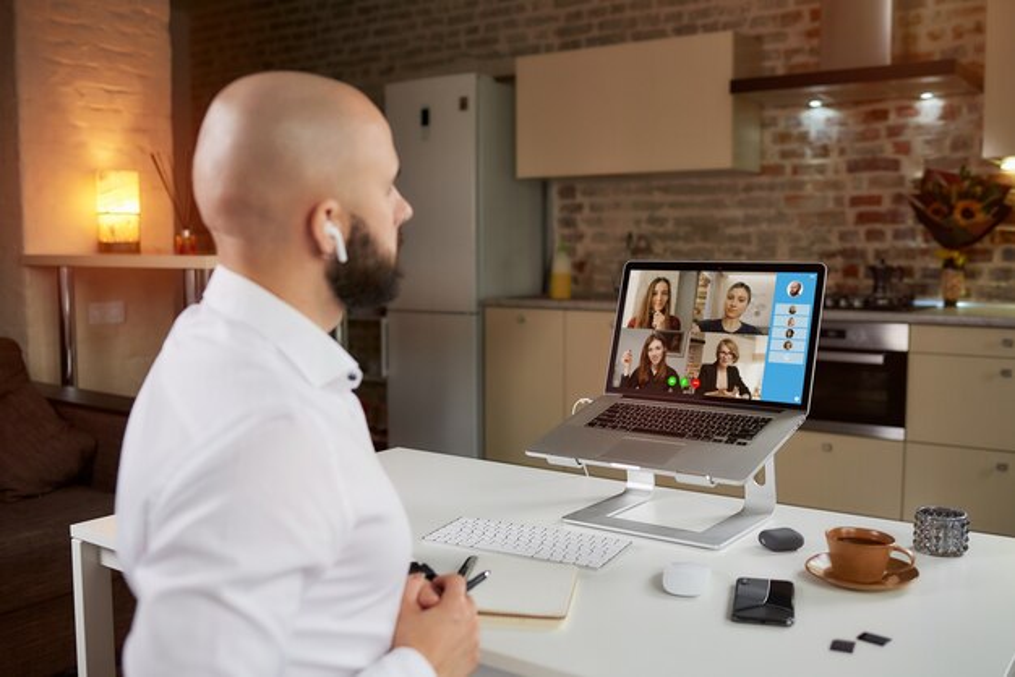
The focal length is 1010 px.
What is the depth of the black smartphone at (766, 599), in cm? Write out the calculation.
Edges: (731, 602), (794, 602)
True size parallel to the image plane ≈ 8.7 cm
Size in the image = 794 − 731 = 63 px
Distance = focal length × true size / size in the image = 1010 × 8.7 / 63 = 139.5 cm
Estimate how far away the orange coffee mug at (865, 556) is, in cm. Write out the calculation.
Edges: (828, 555), (914, 555)
True size parallel to the image plane ≈ 12.8 cm
Size in the image = 914 − 828 = 86 px
Distance = focal length × true size / size in the image = 1010 × 12.8 / 86 = 150.3 cm
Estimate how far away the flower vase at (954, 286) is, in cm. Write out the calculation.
Edges: (950, 259), (950, 308)
True size parallel to the image plane ≈ 19.7 cm
Size in the image = 308 − 259 = 49 px
Distance = focal length × true size / size in the image = 1010 × 19.7 / 49 = 406.1 cm
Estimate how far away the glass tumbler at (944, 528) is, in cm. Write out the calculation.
Edges: (913, 531), (969, 531)
True size parallel to the image plane ≈ 9.2 cm
Size in the image = 969 − 913 = 56 px
Distance = focal length × true size / size in the image = 1010 × 9.2 / 56 = 165.9 cm
